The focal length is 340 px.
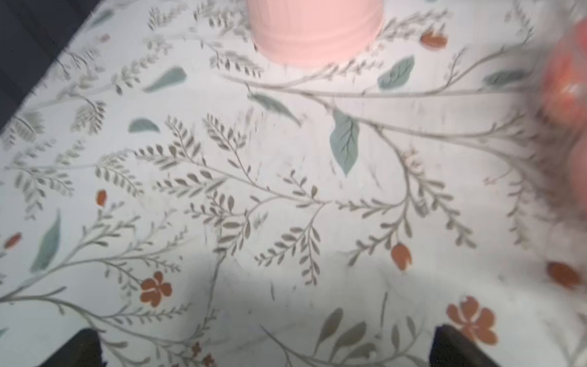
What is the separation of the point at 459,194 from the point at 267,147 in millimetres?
94

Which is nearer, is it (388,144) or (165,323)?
(165,323)

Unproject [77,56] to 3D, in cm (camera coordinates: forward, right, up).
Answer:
(25.1, -17.5, 9.6)

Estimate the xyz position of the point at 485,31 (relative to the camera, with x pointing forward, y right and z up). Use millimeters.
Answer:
(204, 113, 85)

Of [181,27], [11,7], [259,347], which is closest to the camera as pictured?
[259,347]

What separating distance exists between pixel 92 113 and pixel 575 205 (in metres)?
0.26

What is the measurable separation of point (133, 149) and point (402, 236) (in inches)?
6.07

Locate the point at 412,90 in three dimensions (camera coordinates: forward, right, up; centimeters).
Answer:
(19.0, 6.5, 4.8)

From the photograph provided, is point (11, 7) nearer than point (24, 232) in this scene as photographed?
No

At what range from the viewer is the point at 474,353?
0.291 feet

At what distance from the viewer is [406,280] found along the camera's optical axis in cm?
14.4

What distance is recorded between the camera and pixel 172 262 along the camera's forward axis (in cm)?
15.9

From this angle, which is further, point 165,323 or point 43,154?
point 43,154

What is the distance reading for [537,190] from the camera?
6.01 inches

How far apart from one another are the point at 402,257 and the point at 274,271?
5.4cm

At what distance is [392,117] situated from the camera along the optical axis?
0.18m

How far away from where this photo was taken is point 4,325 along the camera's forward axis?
0.502 ft

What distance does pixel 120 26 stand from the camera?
0.27m

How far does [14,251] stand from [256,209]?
0.433 feet

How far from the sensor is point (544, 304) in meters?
0.13

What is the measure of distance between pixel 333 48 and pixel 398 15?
5.5 centimetres

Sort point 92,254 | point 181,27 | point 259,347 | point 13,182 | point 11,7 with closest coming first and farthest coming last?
1. point 259,347
2. point 92,254
3. point 13,182
4. point 181,27
5. point 11,7

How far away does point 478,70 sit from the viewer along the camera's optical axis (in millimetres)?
190
